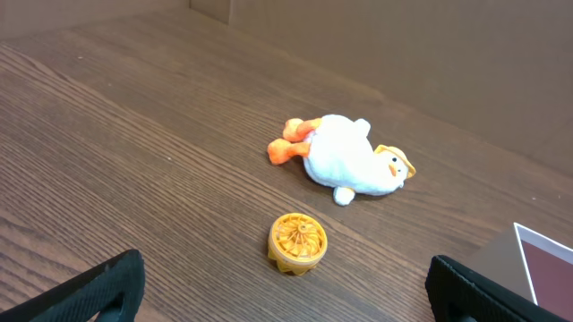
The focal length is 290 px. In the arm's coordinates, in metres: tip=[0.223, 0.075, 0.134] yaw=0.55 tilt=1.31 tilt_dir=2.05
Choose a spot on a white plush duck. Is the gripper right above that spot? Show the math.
White plush duck: pixel (349, 168)
Going straight down, the gripper lands: below the image
Offset right in the image ≈ 0.096 m
Offset up in the image ≈ 0.178 m
Image right, in the arm's axes = (cos(yaw), sin(yaw)) = (cos(0.55), sin(0.55)) = (0.853, 0.523)
Image up, in the arm's axes = (-sin(yaw), cos(yaw)) = (-0.523, 0.853)
Move = offset right × image right + offset up × image up = 0.096 × (0.853, 0.523) + 0.178 × (-0.523, 0.853) = (-0.011, 0.202) m
Target = tip + move = (0.223, 0.075) + (-0.011, 0.202) = (0.212, 0.277) m
Distance to move = √((-0.011)² + 0.202²) = 0.202 m
Lined up (within 0.02 m)? 0.202 ≥ 0.02, so no
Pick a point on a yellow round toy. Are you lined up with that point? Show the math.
Yellow round toy: pixel (297, 236)
Going straight down, the gripper lands: below the image
Offset right in the image ≈ 0.042 m
Offset up in the image ≈ 0.096 m
Image right, in the arm's axes = (cos(yaw), sin(yaw)) = (cos(0.55), sin(0.55)) = (0.853, 0.523)
Image up, in the arm's axes = (-sin(yaw), cos(yaw)) = (-0.523, 0.853)
Move = offset right × image right + offset up × image up = 0.042 × (0.853, 0.523) + 0.096 × (-0.523, 0.853) = (-0.014, 0.104) m
Target = tip + move = (0.223, 0.075) + (-0.014, 0.104) = (0.209, 0.179) m
Distance to move = √((-0.014)² + 0.104²) = 0.105 m
Lined up (within 0.02 m)? 0.105 ≥ 0.02, so no
